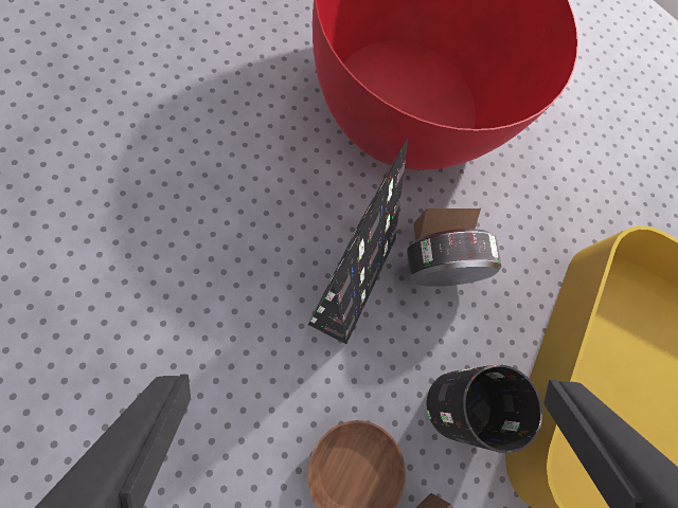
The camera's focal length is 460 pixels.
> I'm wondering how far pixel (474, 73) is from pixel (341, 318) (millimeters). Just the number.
361
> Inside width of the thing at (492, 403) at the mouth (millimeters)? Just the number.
63
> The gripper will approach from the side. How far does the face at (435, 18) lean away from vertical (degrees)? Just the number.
24
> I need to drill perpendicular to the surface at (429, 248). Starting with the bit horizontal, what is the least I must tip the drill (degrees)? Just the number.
39
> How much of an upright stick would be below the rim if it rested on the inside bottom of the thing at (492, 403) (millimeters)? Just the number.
83
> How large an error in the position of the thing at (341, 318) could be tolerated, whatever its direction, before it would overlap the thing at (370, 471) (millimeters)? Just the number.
70
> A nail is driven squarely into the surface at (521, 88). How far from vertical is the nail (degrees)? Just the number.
74
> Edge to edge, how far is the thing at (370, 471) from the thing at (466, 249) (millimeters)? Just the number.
135
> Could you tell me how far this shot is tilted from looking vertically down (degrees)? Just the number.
19
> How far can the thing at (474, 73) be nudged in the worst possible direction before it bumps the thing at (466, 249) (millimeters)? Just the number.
67
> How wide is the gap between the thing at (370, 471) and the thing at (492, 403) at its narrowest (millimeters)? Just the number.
42
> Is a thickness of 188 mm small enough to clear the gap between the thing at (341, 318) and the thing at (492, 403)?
No
